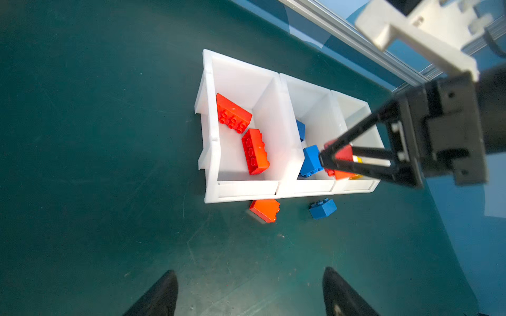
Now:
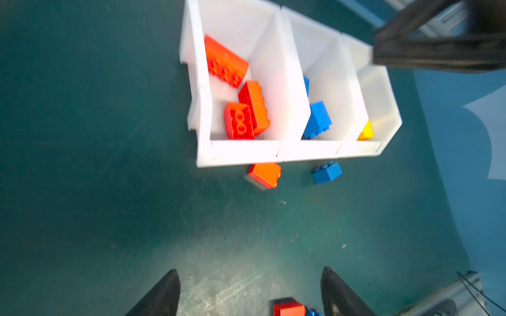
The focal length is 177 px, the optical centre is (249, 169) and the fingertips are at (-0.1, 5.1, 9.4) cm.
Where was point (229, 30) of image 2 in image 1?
[236, 90]
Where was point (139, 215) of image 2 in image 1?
[151, 246]
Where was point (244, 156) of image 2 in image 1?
[246, 194]
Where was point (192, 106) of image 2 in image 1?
[203, 149]
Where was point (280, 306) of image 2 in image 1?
out of view
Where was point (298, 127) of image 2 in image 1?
[294, 169]
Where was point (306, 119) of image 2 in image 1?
[301, 161]
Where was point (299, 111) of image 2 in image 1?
[294, 155]
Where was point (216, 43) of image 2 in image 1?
[225, 99]
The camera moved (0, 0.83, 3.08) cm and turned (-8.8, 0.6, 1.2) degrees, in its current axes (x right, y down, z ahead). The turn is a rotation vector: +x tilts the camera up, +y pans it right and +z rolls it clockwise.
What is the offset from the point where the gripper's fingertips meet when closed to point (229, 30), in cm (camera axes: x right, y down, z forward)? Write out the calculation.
In image 1: (236, 90)
Lens distortion: small, but non-square pixels can throw off triangulation
Depth ≈ 23.3 cm
Right of the camera ≈ -2.7 cm
Down from the camera ≈ -17.1 cm
Offset = (right, down, depth) - fingertips = (-2.7, -17.1, 23.3) - (-0.1, 5.1, 9.4) = (-2.6, -22.2, 13.9) cm
Between the fingers? no
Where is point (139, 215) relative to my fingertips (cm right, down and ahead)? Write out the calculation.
In image 1: (151, 246)
Lens distortion: small
With the camera's turn undone = (151, 246) rotated by (8.8, -0.6, -1.2) degrees = (155, 218)
Parallax in x = 155 - 139 = 16 px
Pixels from centre = 155 - 249 = -94 px
Depth = (focal length · move right - pixels from centre · move ahead) / parallax = (177 · 0 - (-94) · 3.08) / 16 = (0 - (-289.52)) / 16 = 289.52 / 16 = 18.1 cm
Right of the camera ≈ -11.3 cm
Down from the camera ≈ 4.4 cm
Offset = (right, down, depth) - fingertips = (-11.3, 4.4, 18.1) - (-0.1, 5.1, 9.4) = (-11.2, -0.7, 8.7) cm
Between the fingers? no
